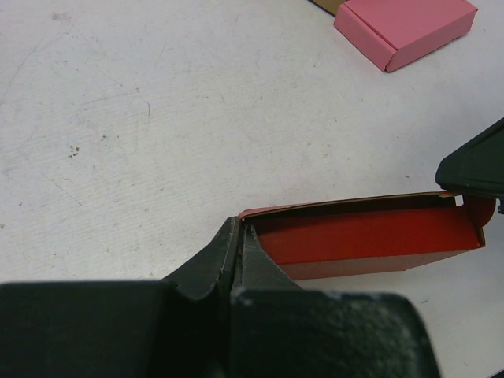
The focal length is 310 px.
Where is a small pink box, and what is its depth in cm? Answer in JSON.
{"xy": [394, 31], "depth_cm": 29.9}
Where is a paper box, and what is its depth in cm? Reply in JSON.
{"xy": [392, 232], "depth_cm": 15.4}
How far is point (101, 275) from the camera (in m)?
0.22
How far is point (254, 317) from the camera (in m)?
0.03
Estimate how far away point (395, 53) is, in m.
0.29
